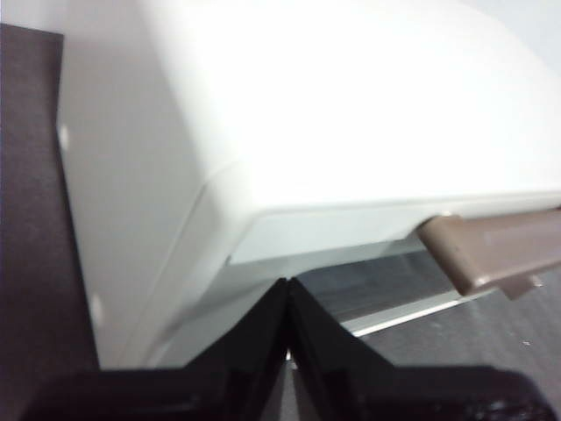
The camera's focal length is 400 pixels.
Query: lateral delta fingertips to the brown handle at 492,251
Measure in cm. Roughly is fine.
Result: 7 right
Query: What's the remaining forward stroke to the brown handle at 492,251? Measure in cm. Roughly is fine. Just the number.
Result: 2
